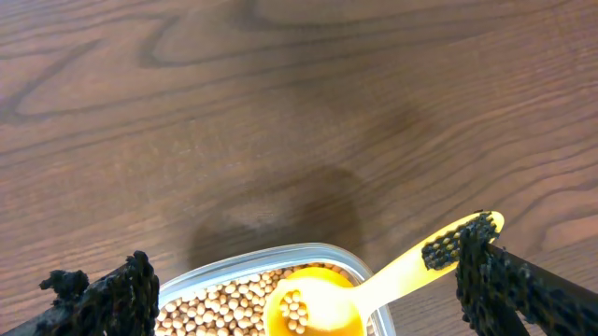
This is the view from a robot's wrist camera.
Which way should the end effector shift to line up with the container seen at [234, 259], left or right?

Left.

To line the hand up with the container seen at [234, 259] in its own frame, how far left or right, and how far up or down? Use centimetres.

Left: 3.9 cm and down: 6.0 cm.

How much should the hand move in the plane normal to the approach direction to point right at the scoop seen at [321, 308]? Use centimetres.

Right: 1.5 cm and down: 8.3 cm.

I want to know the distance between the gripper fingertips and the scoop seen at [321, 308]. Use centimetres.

10.2 cm.

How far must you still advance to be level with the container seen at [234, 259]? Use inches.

3.0 in.

